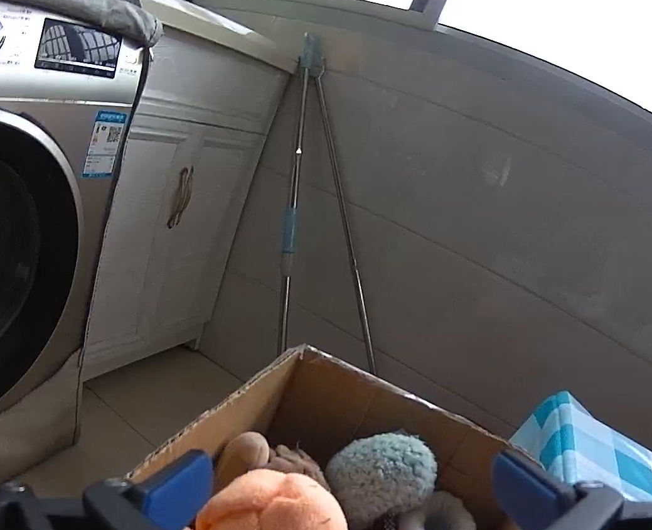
point (310, 0) distance to camera:
1082 mm
the round grey-green fuzzy ball at (381, 470) distance to camera:
277 mm
orange knotted plush toy position in the image:
(272, 527)
point (51, 486) camera distance:
691 mm
